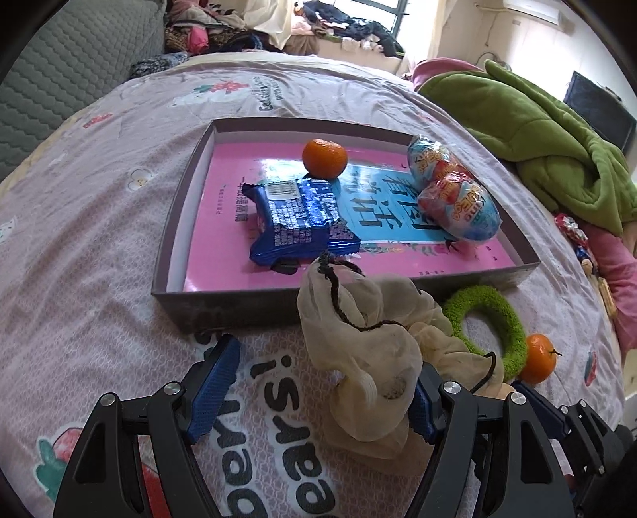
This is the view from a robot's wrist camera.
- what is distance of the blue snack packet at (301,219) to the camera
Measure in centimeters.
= 13.9
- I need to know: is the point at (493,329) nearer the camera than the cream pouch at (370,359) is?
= No
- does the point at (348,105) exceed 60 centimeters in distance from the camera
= No
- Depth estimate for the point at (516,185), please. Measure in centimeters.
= 34.2
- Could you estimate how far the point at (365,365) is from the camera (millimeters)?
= 72
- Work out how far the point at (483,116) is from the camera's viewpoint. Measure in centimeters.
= 47.0
